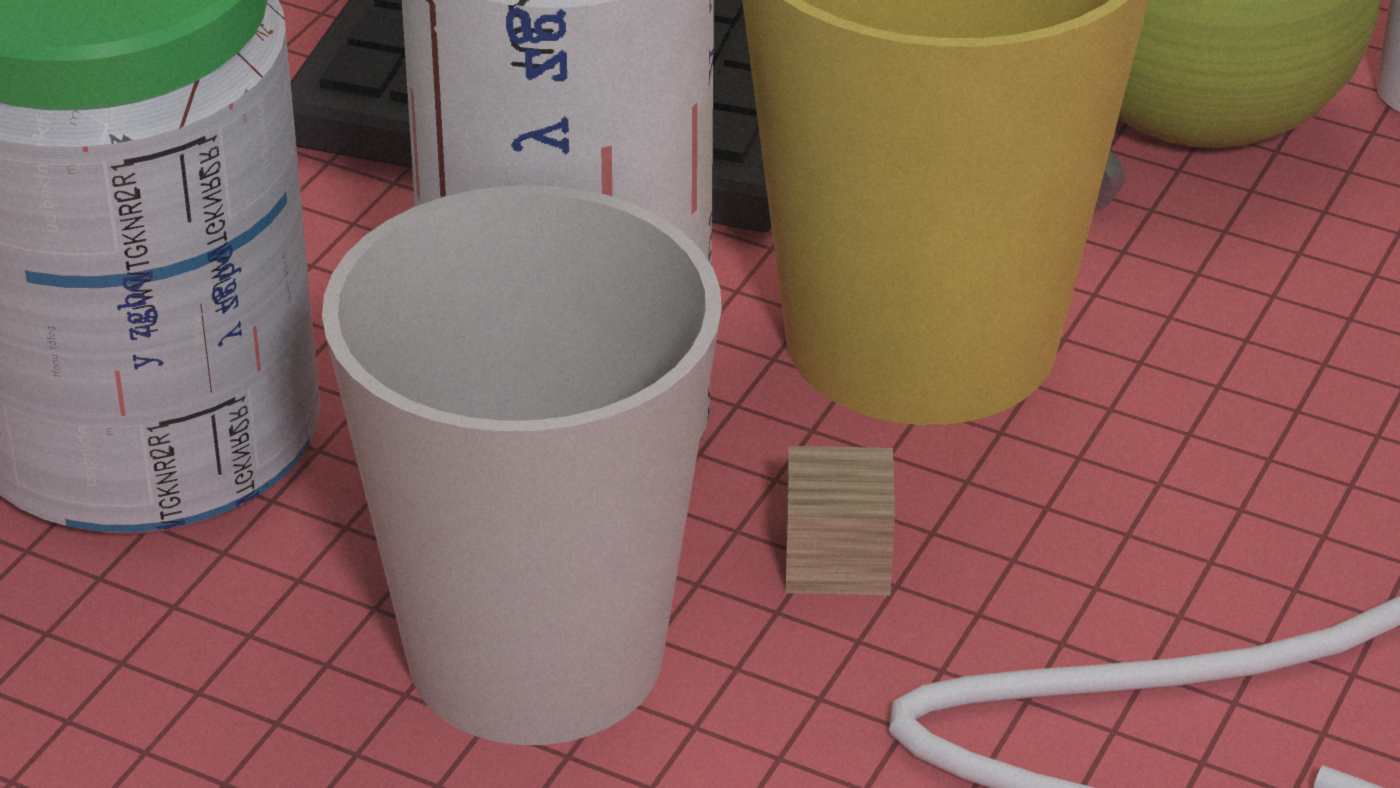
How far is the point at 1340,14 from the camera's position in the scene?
2.538ft

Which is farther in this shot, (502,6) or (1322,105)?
(1322,105)

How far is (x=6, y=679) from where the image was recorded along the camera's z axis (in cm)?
66.6

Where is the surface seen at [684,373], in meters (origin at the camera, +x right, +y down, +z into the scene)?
(-0.003, -0.004, 0.597)

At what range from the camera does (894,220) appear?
68.6cm

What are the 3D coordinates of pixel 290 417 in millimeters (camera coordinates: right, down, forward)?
(-89, 5, 700)

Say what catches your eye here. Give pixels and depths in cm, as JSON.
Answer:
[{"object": "cup", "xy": [527, 508], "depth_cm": 59.9}]

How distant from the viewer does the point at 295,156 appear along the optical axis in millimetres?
677

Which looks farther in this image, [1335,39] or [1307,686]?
[1335,39]

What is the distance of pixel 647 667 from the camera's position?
2.147 ft

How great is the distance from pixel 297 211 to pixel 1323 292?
25.1cm

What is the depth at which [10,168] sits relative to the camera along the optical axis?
2.076 feet

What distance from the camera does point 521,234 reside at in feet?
2.12

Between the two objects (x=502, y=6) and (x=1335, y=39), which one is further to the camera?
(x=1335, y=39)

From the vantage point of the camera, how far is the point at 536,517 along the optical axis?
1.972ft

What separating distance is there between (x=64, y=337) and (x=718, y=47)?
8.79 inches

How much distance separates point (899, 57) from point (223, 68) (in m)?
0.14

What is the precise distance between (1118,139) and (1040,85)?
161 mm
